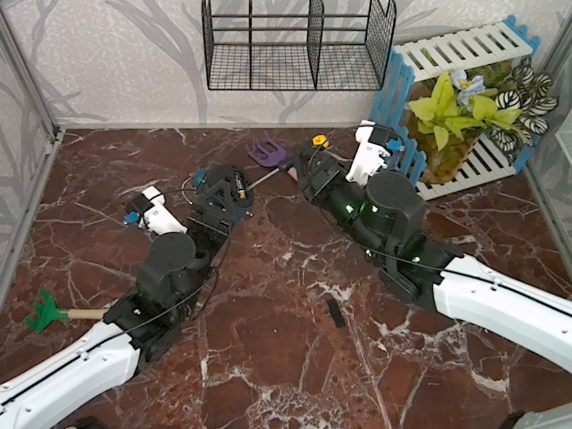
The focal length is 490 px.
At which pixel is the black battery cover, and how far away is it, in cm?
(335, 313), 93.1 cm
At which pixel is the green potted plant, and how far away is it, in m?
(504, 105), 0.899 m
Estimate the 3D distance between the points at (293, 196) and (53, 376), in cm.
67.9
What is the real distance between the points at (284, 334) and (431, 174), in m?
0.486
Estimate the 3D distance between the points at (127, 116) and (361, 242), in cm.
80.9
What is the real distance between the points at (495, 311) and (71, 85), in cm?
102.1
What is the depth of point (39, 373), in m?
0.496
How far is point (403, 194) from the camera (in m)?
0.578
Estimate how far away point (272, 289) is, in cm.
95.6
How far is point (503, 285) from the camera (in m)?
0.532
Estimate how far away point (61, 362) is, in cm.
51.4
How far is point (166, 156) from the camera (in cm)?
117.9
